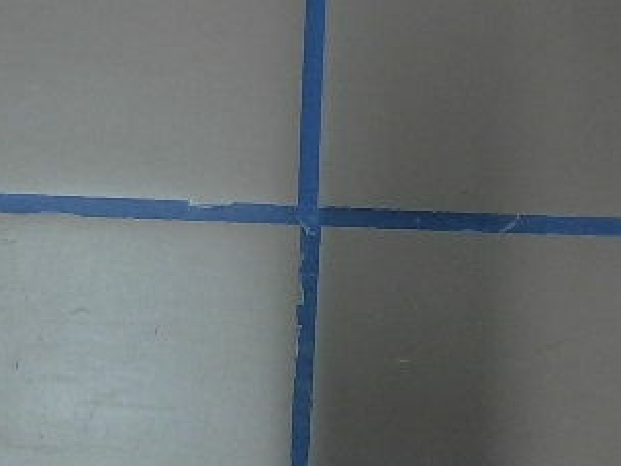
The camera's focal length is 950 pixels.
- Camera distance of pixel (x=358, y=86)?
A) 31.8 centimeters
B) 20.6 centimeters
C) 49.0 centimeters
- C
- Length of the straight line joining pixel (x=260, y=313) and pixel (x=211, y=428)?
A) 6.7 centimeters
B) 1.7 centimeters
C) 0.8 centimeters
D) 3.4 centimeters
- A
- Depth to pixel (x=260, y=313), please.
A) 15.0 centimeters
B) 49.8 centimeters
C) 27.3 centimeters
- B
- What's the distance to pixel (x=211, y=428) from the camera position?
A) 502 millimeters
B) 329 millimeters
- A
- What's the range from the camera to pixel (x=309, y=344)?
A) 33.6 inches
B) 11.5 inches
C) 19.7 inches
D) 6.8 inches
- C
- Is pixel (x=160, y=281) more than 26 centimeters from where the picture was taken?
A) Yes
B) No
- A
